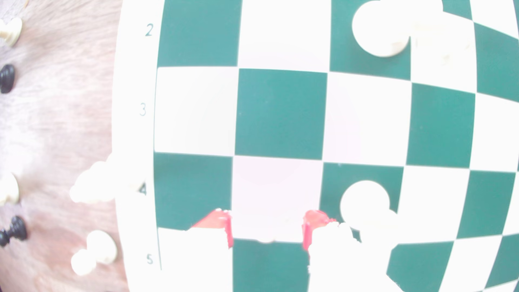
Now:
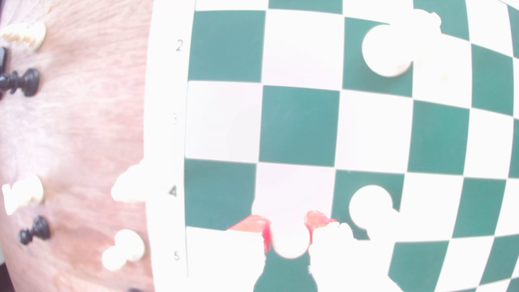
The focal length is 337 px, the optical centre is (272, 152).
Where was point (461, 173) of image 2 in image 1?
[466, 166]
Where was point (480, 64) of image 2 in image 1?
[484, 45]
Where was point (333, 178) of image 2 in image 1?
[321, 172]
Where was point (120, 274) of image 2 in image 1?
[95, 277]
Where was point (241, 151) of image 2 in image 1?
[215, 143]
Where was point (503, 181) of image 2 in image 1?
[513, 174]
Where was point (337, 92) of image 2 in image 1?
[324, 75]
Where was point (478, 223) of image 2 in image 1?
[485, 221]
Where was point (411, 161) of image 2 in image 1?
[410, 152]
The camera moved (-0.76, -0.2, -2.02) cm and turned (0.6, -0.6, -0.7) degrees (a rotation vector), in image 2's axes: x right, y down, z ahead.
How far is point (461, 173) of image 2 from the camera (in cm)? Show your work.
Same point in image 1: (466, 166)
Lens distortion: too large to triangulate
Depth ≈ 15.7 cm
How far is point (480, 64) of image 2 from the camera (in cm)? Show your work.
Same point in image 1: (484, 45)
Lens distortion: too large to triangulate
Depth ≈ 14.7 cm
